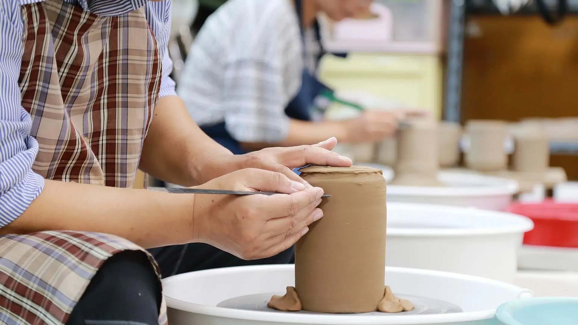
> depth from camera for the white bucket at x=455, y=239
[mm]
About 1216 millimeters.
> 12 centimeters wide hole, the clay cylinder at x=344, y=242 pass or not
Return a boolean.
True
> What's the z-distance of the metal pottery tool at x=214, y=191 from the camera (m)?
About 0.948 meters.
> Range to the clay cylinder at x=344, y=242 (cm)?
About 101.2 centimeters.
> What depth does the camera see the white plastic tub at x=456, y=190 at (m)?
About 1.710 meters.
